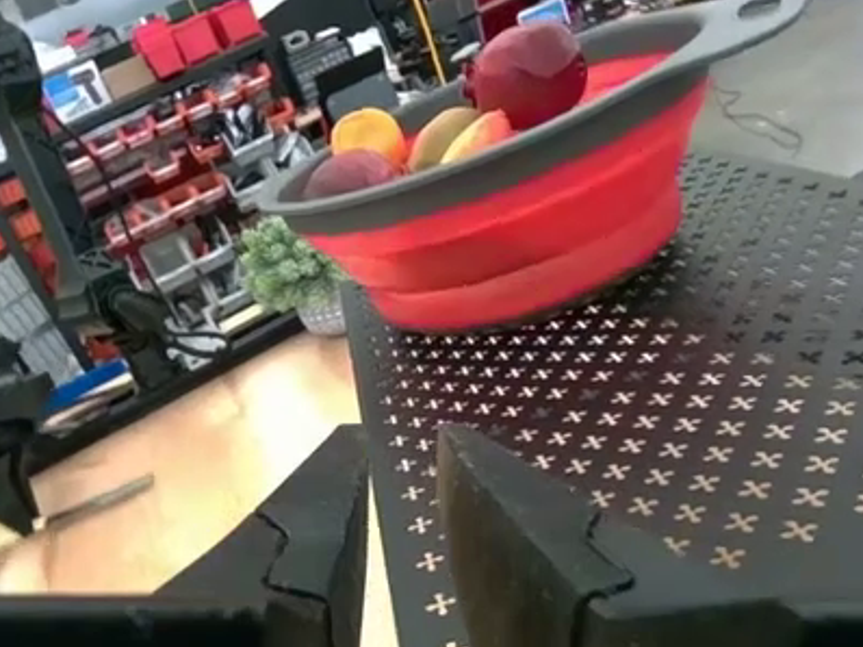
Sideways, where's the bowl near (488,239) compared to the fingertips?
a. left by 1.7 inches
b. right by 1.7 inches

b.

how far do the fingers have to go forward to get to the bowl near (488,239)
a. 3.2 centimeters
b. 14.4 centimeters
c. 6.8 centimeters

b.

